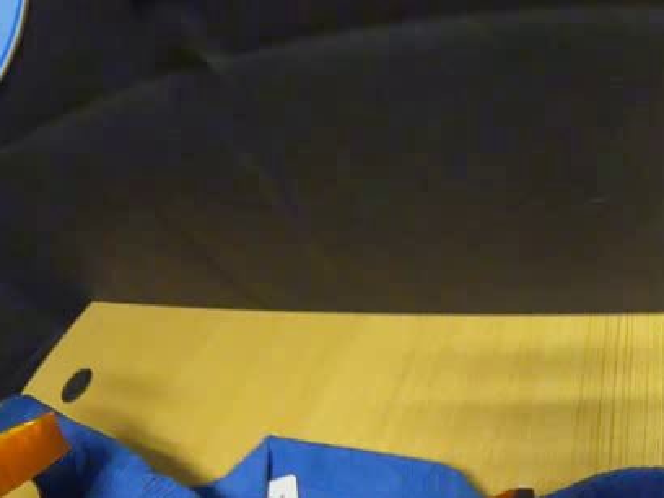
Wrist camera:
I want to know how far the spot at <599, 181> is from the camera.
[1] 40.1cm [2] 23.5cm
2
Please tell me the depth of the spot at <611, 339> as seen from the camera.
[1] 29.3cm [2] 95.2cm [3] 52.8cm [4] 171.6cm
1
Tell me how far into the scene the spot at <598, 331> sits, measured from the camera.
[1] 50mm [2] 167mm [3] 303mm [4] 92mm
3
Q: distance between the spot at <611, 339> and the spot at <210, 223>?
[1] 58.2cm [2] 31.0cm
2
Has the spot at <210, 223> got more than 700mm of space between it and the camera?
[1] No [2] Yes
1
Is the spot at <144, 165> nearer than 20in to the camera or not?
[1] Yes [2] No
1
